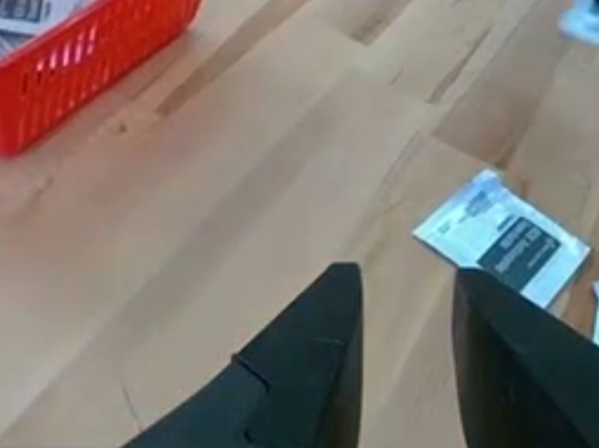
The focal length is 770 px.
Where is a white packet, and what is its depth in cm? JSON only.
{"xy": [484, 229], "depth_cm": 31.7}
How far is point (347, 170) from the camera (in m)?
0.324
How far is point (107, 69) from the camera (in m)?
0.317
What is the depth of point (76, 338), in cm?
24.3
